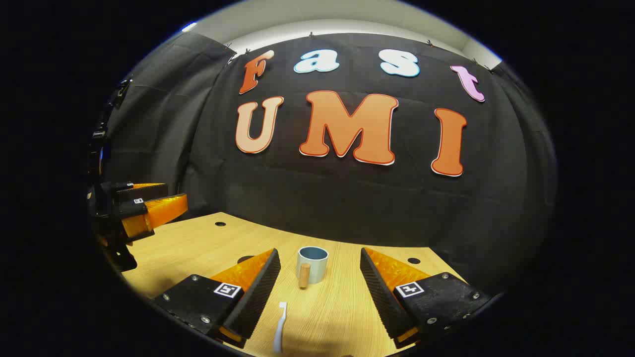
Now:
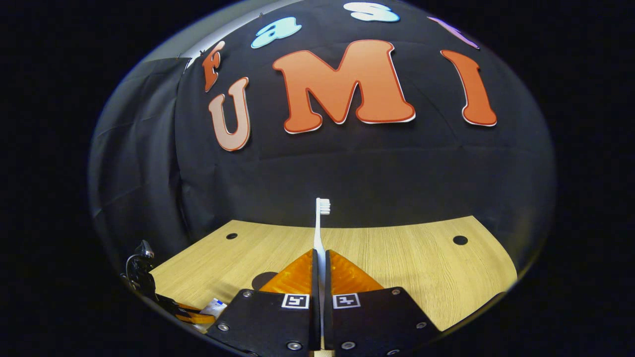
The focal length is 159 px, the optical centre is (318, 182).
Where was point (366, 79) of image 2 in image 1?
[368, 128]
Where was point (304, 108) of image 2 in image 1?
[318, 139]
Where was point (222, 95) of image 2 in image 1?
[255, 103]
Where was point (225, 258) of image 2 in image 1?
[213, 238]
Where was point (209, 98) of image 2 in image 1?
[242, 101]
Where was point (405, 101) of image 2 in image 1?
[390, 150]
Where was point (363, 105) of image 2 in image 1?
[360, 147]
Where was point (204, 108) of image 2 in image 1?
[232, 106]
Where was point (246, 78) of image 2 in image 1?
[281, 98]
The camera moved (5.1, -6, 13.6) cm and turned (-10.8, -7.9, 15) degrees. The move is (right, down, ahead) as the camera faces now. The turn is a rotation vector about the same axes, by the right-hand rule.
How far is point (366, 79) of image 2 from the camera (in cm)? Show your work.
Same point in image 1: (368, 128)
Lens distortion: too large to triangulate
Estimated depth ≈ 30.9 cm
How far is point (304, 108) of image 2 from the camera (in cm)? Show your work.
Same point in image 1: (318, 139)
Lens distortion: too large to triangulate
Estimated depth ≈ 39.7 cm
